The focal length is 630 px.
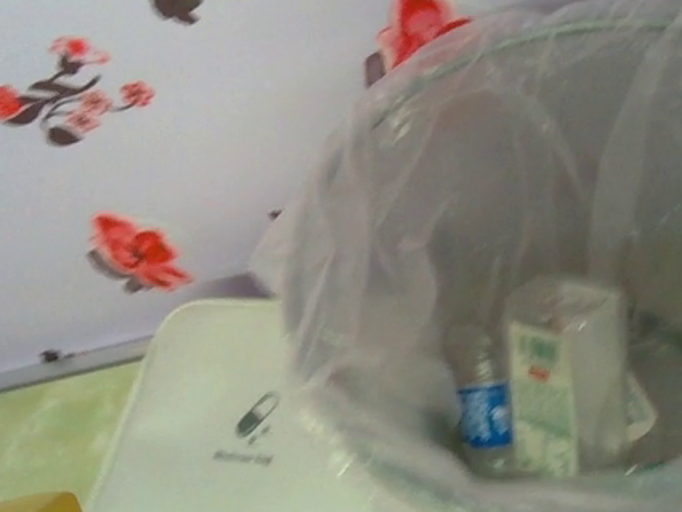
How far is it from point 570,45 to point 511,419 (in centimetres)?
23.9

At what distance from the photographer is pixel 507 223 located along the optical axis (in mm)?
419

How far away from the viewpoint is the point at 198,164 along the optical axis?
20.53 inches

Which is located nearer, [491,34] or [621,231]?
[491,34]

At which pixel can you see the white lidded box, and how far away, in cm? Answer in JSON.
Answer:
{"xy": [236, 482], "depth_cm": 45.6}

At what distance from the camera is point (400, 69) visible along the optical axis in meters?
0.330

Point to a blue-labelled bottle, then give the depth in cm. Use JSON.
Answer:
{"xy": [483, 424], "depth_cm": 42.6}

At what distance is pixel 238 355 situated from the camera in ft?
1.715

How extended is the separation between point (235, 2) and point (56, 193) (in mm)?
245

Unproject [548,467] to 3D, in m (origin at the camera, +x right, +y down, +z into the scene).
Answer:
(0.127, 0.130, 0.373)

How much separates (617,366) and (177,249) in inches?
16.06

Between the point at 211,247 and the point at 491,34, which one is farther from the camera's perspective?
the point at 211,247

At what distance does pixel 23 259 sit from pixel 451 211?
17.04 inches

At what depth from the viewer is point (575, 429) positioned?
0.346 m

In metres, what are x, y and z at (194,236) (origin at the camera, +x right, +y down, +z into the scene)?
(-0.134, -0.018, 0.590)

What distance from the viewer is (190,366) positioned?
0.534 meters

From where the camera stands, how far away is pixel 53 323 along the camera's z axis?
69.8 centimetres

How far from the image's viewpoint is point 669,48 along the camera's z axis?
30.1cm
